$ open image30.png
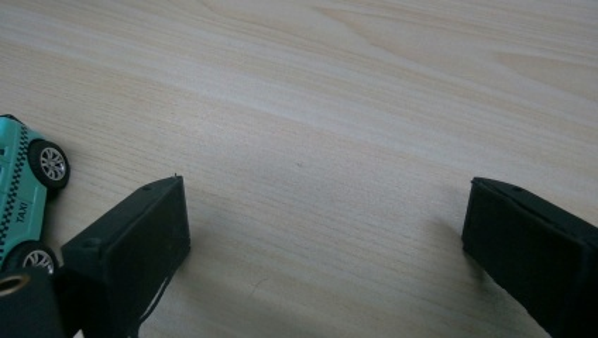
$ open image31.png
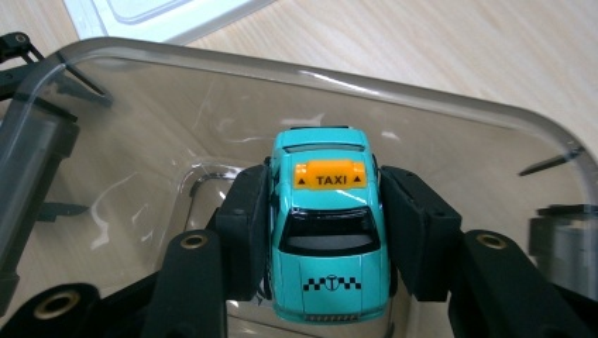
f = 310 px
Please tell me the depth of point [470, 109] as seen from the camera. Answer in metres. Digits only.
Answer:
0.121
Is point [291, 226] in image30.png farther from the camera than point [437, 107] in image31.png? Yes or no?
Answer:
No.
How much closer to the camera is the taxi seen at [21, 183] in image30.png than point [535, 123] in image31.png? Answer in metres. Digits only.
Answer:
0.028
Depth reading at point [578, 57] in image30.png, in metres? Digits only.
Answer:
0.139
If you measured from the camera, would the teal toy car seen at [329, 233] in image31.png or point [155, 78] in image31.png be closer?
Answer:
teal toy car seen at [329, 233] in image31.png
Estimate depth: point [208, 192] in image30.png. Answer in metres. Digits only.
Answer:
0.107
